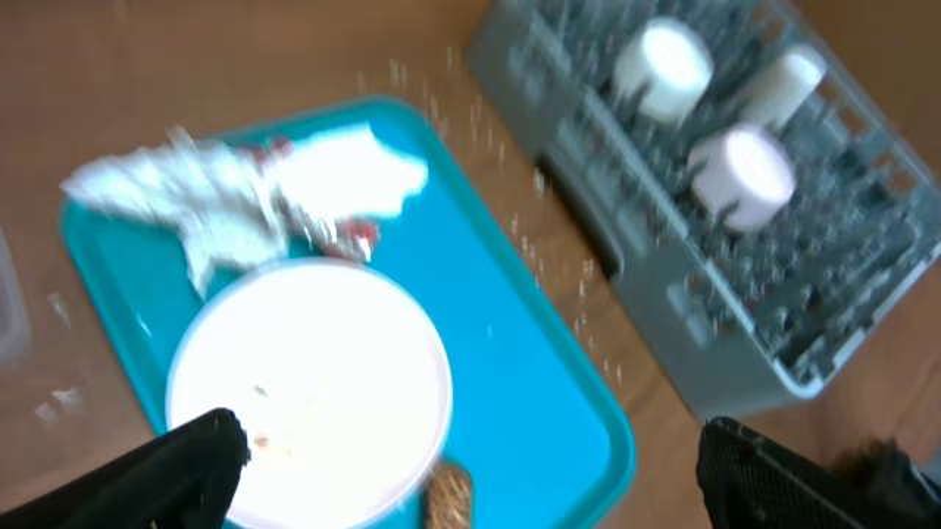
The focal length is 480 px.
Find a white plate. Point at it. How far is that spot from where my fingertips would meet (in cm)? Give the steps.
Where the fingertips would meet: at (467, 435), depth ≈ 9.5 cm
White plate: at (312, 351), depth ≈ 34.6 cm
Ahead = object depth - fingertip depth = 34.6 - 9.5 = 25.1 cm
Right of the fingertips ≈ -11.5 cm
Down from the fingertips ≈ 2.8 cm
Straight-line distance = √(ahead² + right² + down²) = √(25.1² + (-11.5)² + 2.8²) = 27.8 cm
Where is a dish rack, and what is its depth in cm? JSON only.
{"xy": [791, 296], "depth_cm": 54.0}
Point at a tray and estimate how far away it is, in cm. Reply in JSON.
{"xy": [540, 440], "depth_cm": 39.2}
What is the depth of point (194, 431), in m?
0.080
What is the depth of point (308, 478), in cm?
31.4
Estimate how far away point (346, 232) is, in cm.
36.1
